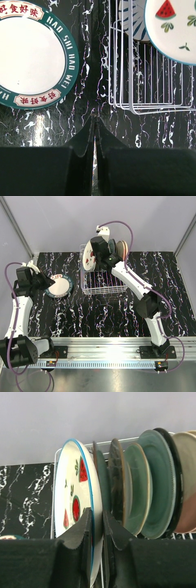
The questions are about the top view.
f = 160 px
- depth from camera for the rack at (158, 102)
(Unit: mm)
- 531mm.
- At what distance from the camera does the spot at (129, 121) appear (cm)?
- 45.7cm.
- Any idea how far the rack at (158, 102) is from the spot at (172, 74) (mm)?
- 127mm.
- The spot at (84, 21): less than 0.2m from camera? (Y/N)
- N.
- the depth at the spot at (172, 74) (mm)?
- 576mm.
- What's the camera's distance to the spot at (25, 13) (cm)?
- 29.7cm.
